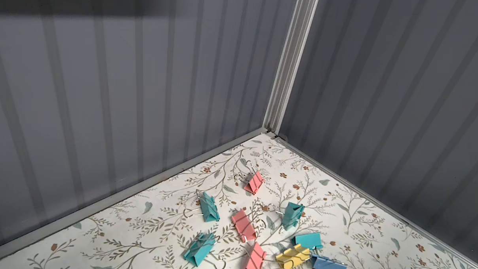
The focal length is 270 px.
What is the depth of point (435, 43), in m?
0.507
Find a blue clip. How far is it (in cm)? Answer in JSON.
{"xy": [200, 248], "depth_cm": 39.9}
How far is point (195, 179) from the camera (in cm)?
53.6
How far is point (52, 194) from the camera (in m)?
0.407
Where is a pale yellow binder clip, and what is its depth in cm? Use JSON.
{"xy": [296, 254], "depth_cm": 41.3}
